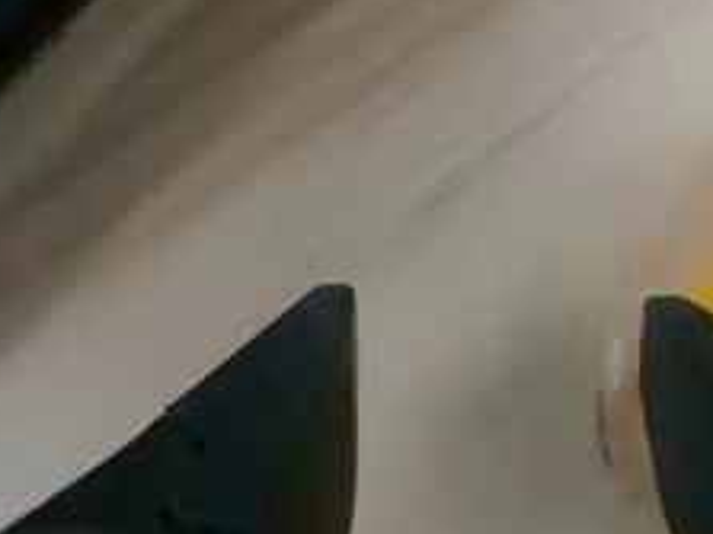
> What's the distance to the spot at pixel (446, 513) from the camera position? Reply in plain English.
The picture puts the spot at pixel (446, 513) at a depth of 12.5 centimetres.
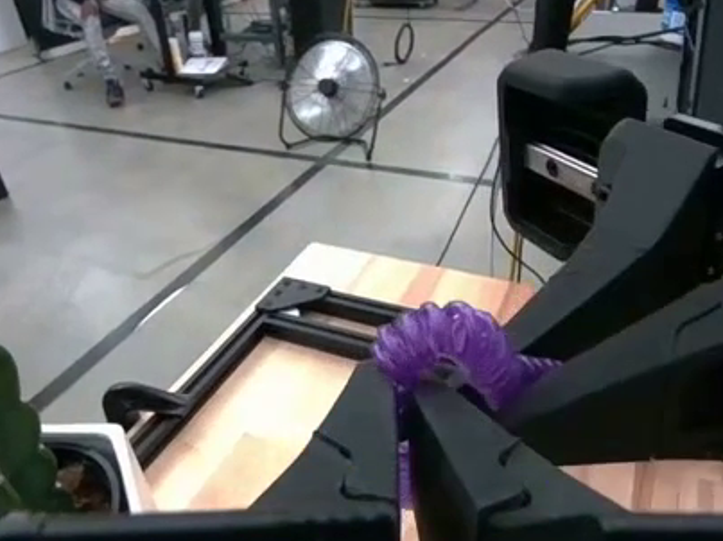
> What's the distance to the spot at pixel (248, 95) from the camera position? Reply in plain English.
The picture puts the spot at pixel (248, 95) at a depth of 419.8 centimetres.
